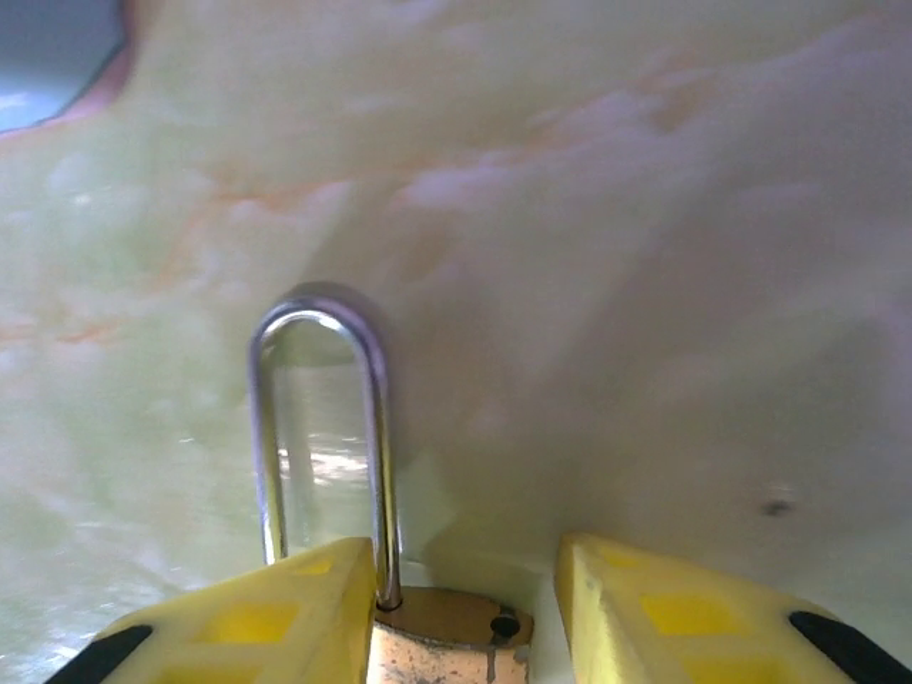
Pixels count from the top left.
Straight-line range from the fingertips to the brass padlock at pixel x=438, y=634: 15 mm.
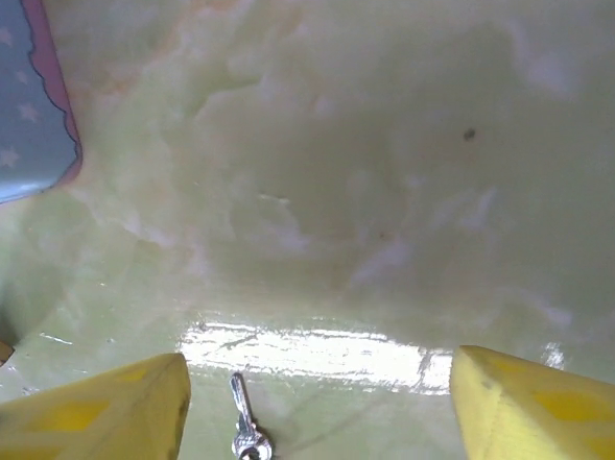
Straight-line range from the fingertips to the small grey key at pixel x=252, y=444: 75 mm.
